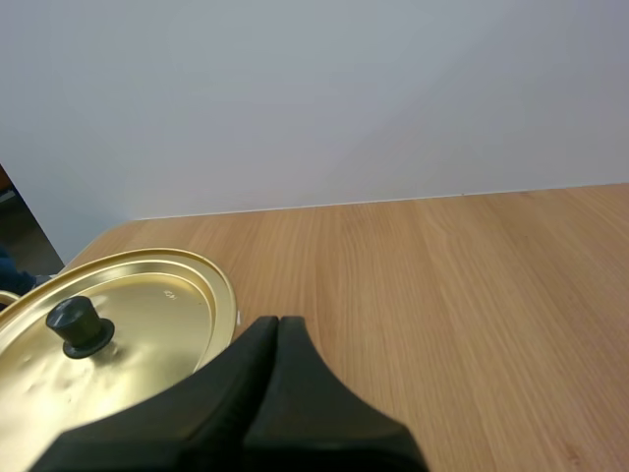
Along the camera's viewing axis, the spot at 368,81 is 42 cm out.
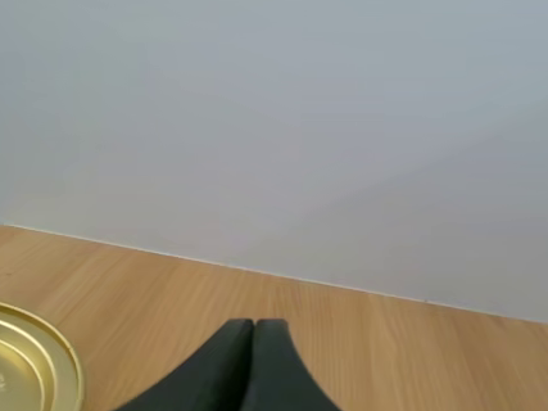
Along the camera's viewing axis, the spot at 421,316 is 48 cm out.
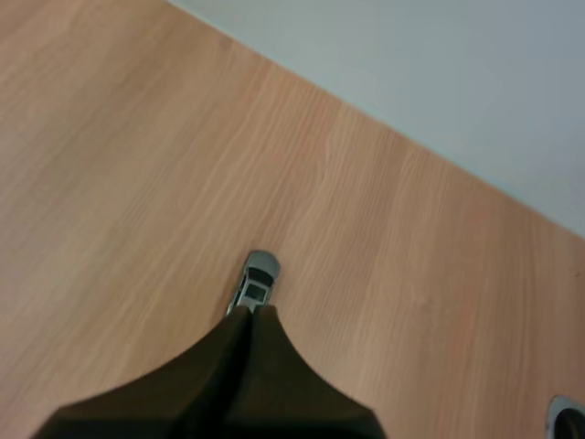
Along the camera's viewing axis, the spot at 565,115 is 30 cm out.
